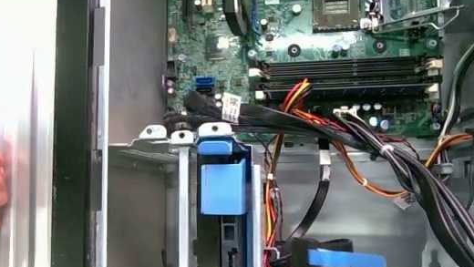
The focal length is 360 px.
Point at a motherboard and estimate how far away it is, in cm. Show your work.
Position in the image: (265, 18)
Opposite edges: (168, 41), (440, 41)
Apparent size = 440 − 168 = 272 px
Physical size ≈ 24.3 cm
Depth = focal length × physical size / apparent size = 360 × 24.3 / 272 = 32.2 cm
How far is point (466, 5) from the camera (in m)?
0.278
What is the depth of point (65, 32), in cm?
18.7
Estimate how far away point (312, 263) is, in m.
0.152
